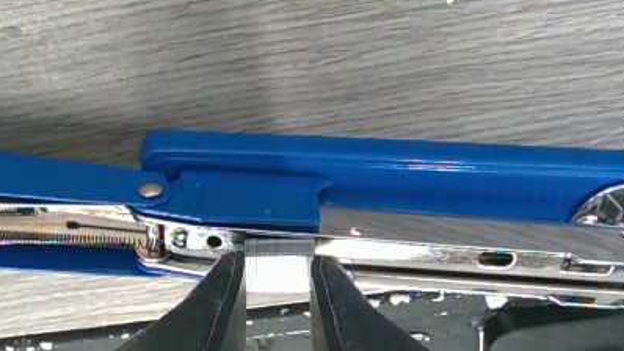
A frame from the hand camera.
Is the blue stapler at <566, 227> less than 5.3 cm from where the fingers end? no
